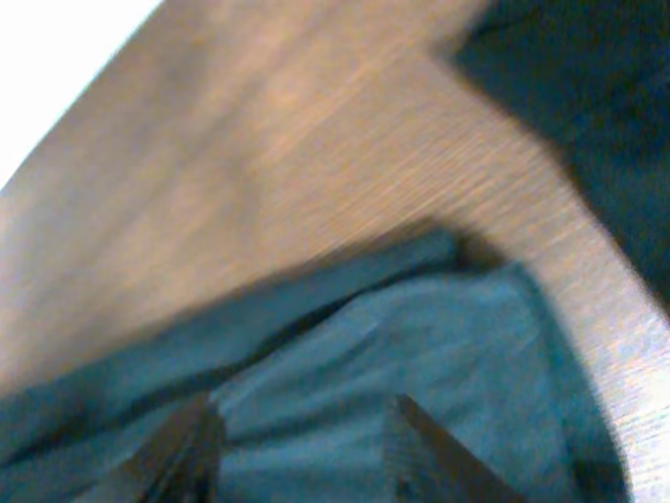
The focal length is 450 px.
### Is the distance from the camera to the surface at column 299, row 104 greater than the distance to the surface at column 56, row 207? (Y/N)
N

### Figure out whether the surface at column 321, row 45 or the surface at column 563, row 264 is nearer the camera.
the surface at column 563, row 264

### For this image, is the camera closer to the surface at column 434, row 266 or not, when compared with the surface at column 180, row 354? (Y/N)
Y

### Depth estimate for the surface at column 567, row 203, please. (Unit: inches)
approx. 8.8 in

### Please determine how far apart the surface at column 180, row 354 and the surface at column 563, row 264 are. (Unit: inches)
approx. 9.1 in

